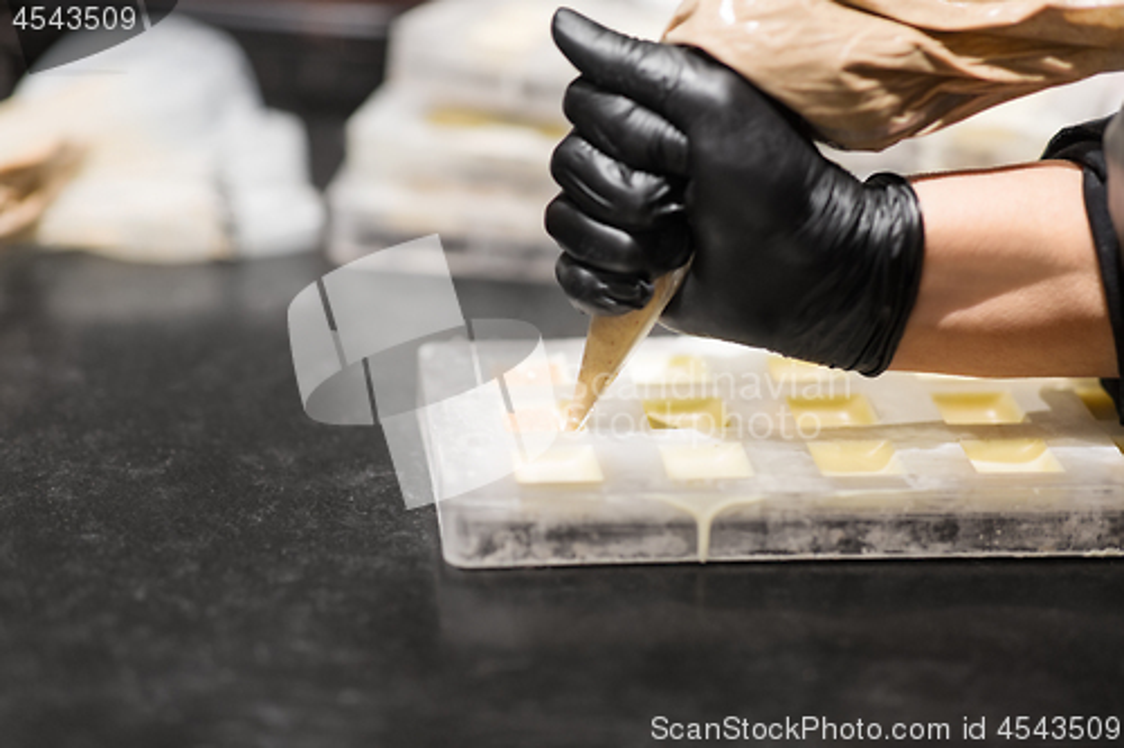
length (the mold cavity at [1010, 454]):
3.3 centimeters
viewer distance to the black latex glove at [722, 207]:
52.8 centimeters
